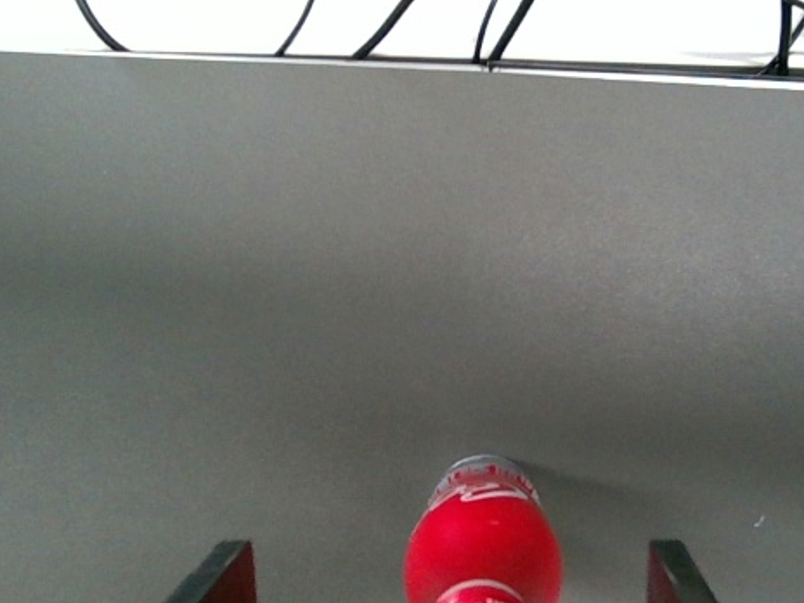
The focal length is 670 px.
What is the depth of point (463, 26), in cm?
34.8
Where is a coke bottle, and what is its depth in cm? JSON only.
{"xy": [484, 565], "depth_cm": 18.8}
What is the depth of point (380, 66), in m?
0.340
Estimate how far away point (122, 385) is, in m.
0.325
